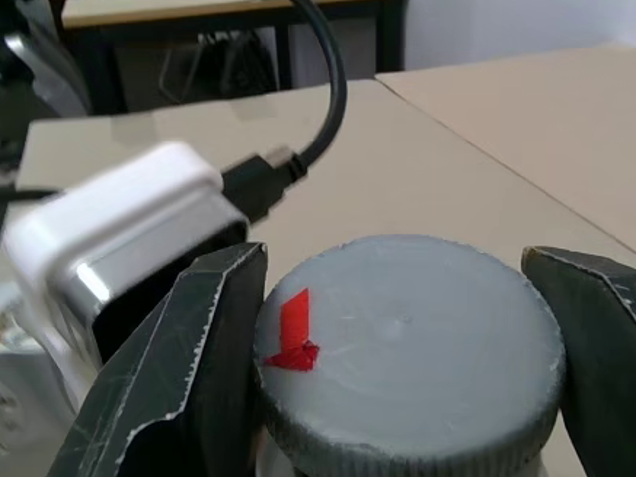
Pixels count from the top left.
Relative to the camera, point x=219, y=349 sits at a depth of 0.070 metres.
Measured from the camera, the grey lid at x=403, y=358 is 0.080 metres away.
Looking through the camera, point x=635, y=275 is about 0.074 metres away.
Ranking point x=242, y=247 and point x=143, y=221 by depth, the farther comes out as point x=143, y=221.
